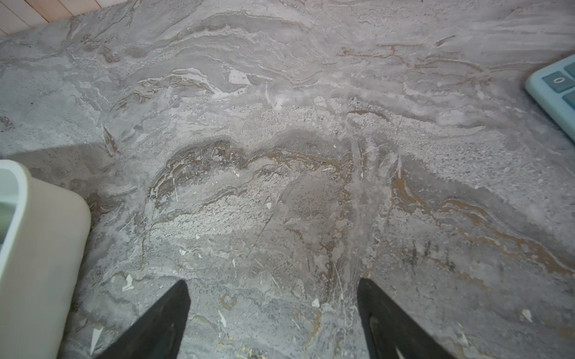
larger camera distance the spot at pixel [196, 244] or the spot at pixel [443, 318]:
the spot at pixel [196, 244]
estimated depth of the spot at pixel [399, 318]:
0.068 m
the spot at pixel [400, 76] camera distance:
0.216 m
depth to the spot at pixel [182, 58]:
0.287 m
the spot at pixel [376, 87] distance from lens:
0.217 m
